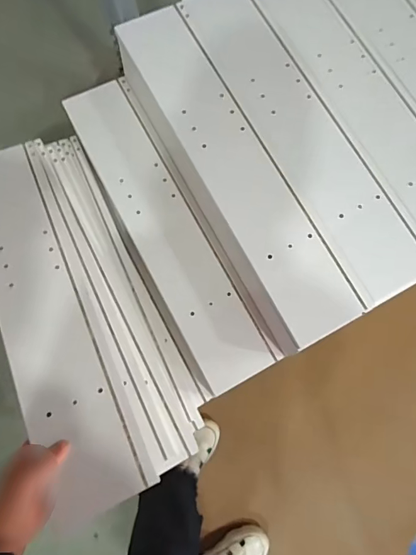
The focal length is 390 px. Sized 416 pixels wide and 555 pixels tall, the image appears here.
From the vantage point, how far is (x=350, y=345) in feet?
3.476

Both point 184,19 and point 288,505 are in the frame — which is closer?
point 184,19

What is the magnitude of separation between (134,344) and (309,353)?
0.555m

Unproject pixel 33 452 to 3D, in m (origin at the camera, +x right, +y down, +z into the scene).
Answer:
(-0.196, 0.196, 0.457)

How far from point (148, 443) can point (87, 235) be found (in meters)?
0.339

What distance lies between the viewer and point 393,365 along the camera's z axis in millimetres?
1084

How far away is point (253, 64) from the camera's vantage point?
0.600 meters

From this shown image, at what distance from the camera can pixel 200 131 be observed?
1.868ft

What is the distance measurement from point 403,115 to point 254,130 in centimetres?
22.9

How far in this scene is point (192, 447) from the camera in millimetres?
587

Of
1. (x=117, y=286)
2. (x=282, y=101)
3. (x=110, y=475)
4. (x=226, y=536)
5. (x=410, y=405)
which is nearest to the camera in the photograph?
(x=110, y=475)

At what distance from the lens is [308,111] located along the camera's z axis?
0.580 metres

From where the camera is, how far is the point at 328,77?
59.7 centimetres

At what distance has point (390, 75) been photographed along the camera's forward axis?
59.9cm

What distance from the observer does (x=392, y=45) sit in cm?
61.1

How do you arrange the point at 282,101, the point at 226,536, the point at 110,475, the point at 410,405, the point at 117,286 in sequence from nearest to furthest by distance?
the point at 110,475 → the point at 282,101 → the point at 117,286 → the point at 226,536 → the point at 410,405

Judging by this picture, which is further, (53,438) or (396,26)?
(396,26)

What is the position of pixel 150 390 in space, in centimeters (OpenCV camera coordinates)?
(-8.6, 16.9, 60.0)

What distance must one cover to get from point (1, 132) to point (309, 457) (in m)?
1.401

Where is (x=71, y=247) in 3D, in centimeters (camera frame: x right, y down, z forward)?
(-20.7, -4.5, 60.6)

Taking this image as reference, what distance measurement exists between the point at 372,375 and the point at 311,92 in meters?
0.792

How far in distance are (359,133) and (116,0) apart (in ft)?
2.391

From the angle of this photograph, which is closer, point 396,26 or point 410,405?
point 396,26
